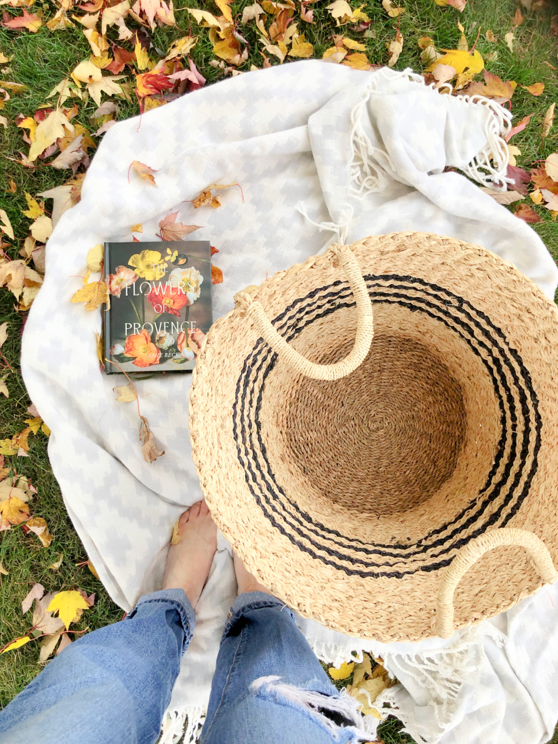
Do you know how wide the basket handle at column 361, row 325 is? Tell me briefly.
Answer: I'd say 15cm.
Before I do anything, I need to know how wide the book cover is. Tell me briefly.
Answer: Something like 19cm.
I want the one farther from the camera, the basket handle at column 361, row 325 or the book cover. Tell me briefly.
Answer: Farther: the book cover
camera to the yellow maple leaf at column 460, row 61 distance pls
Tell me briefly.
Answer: Roughly 136cm from the viewpoint.
